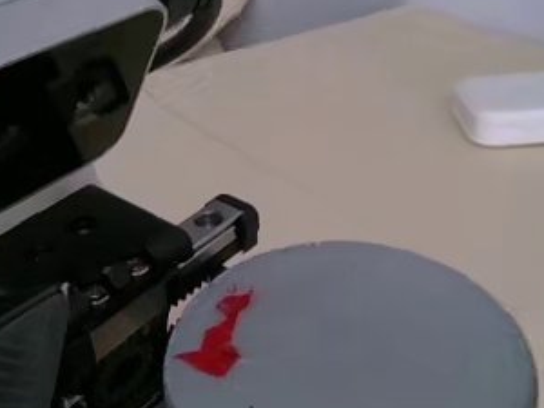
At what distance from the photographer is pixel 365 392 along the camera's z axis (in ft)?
0.294

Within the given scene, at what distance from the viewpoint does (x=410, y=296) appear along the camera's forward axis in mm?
104

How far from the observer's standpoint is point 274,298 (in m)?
0.107

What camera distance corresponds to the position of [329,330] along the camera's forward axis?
99 mm

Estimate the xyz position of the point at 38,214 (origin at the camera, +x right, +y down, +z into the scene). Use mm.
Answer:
(-49, 2, 150)

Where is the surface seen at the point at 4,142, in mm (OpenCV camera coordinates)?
(-42, -10, 112)

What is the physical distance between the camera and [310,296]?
0.105 metres

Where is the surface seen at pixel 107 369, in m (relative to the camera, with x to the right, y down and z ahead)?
(-0.031, 0.031, 0.135)

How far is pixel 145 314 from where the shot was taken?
141mm

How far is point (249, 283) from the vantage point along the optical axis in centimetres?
11.1

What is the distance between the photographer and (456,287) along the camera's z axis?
0.348 feet

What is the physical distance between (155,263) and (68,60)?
49mm

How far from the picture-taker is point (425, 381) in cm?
9.1

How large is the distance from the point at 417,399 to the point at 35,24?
7.3cm
